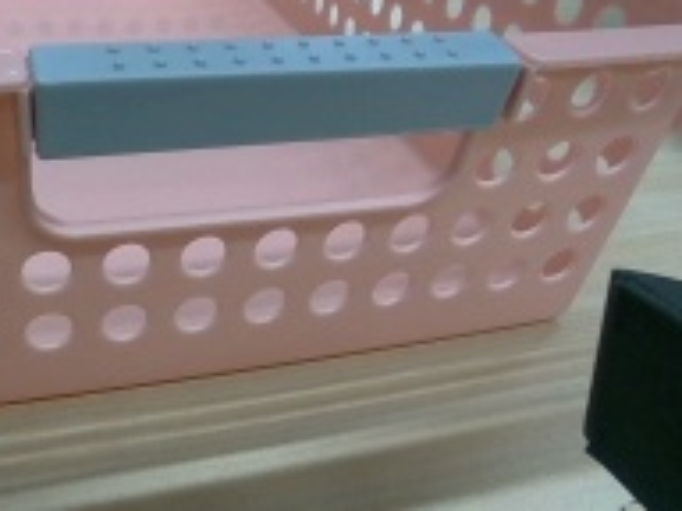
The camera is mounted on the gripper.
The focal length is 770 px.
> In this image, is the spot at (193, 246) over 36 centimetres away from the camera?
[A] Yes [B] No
B
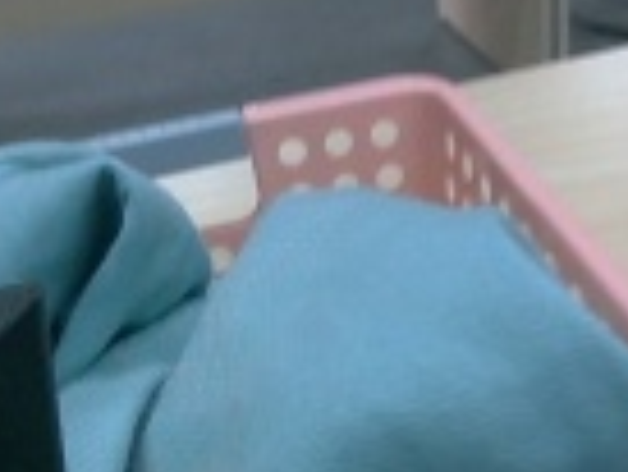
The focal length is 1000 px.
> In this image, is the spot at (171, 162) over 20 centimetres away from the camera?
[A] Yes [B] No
A
